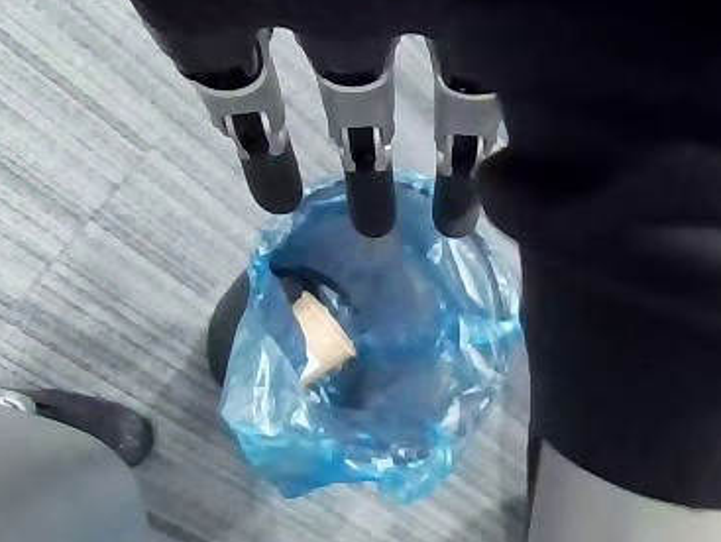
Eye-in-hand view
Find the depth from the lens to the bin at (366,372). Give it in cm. Roughly 59.8 cm.
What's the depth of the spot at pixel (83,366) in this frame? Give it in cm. Roughly 58.7 cm.
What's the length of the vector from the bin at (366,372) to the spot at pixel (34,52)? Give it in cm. Roughly 40.7 cm.
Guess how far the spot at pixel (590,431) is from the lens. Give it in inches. Roughly 2.4 in.
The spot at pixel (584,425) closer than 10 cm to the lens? Yes.
